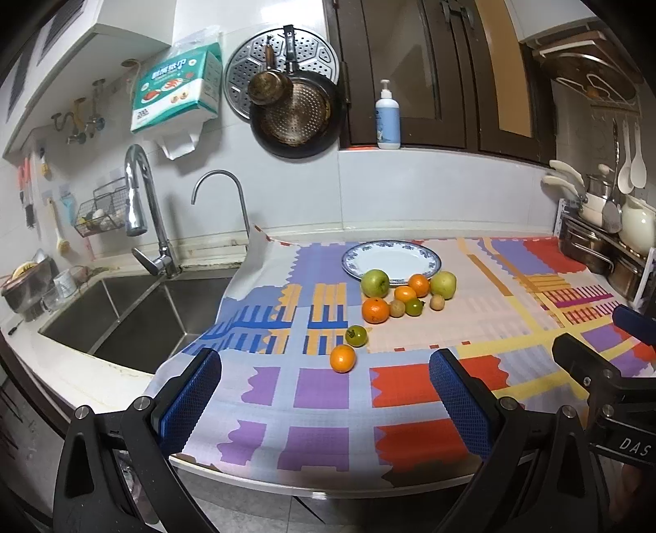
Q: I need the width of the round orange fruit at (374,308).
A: about 41 mm
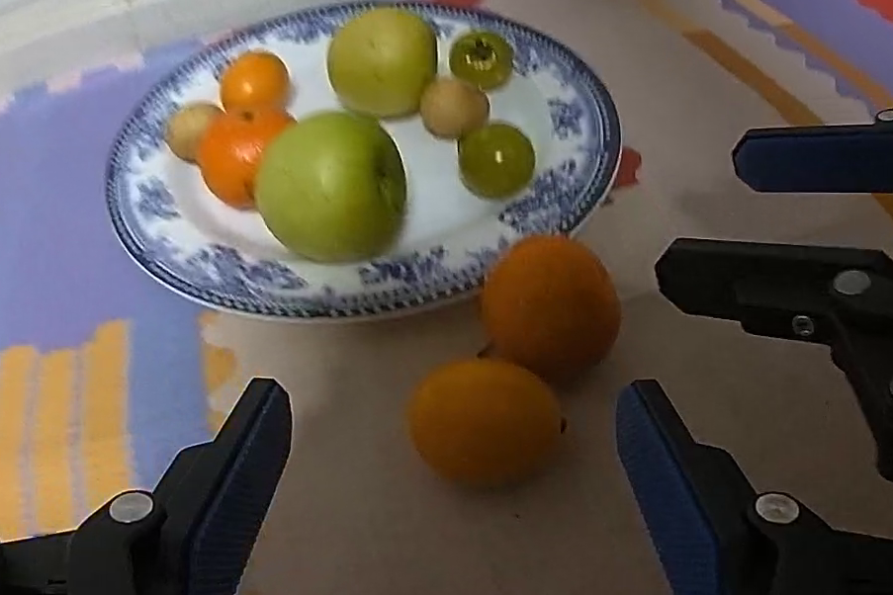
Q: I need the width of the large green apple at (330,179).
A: about 48 mm
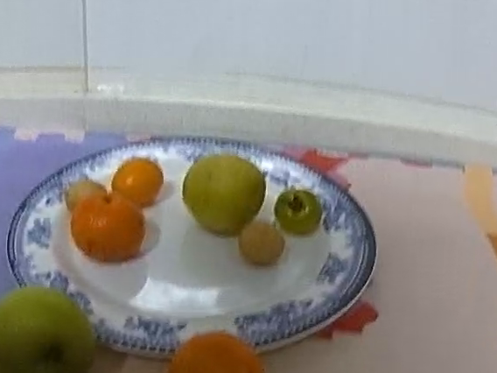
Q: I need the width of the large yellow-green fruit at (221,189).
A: about 46 mm
